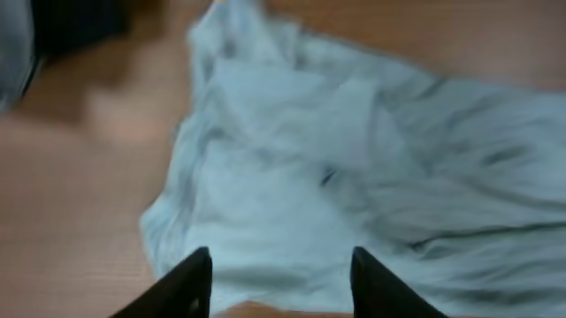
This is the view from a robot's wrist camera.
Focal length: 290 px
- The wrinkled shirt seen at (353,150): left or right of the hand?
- The lateral correction needed for the wrinkled shirt seen at (353,150) is to the right.
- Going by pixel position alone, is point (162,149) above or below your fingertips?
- Point (162,149) appears above the fingertips in the image.
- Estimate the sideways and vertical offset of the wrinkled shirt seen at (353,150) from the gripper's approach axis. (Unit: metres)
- To center the wrinkled shirt seen at (353,150) on the tool axis, the gripper moves 0.064 m to the right and 0.035 m down.
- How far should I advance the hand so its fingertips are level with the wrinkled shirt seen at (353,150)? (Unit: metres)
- In the gripper's forward direction, the gap from the tips to the wrinkled shirt seen at (353,150) measures 0.167 m.
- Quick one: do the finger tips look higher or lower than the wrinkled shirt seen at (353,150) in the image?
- The finger tips are lower in the image.
